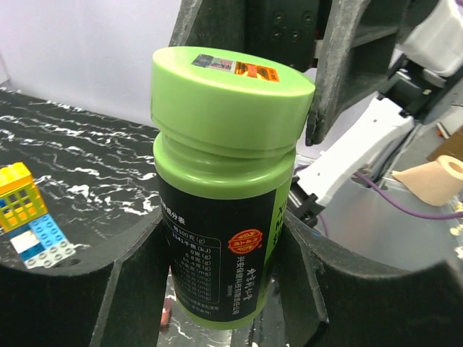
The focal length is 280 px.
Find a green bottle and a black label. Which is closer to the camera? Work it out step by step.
Green bottle: pixel (228, 110), depth ≈ 6.7 cm
Black label: pixel (218, 238), depth ≈ 9.2 cm
Comparison: 6.7 < 9.2
Closer to the camera: green bottle
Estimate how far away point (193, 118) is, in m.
0.070
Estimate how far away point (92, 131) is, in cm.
70.4
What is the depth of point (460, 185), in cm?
72.4
